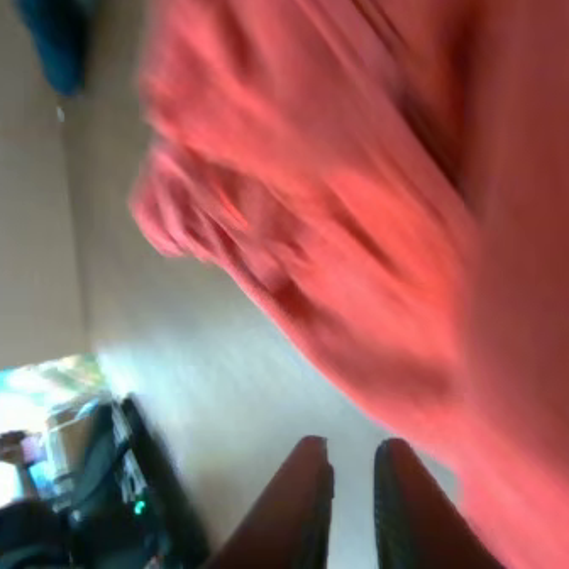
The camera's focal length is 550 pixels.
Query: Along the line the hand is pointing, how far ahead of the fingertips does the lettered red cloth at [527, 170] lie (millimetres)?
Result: 42mm
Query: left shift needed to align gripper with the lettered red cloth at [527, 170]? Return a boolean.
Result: false
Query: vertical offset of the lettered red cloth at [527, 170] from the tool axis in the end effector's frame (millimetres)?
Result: up by 41mm
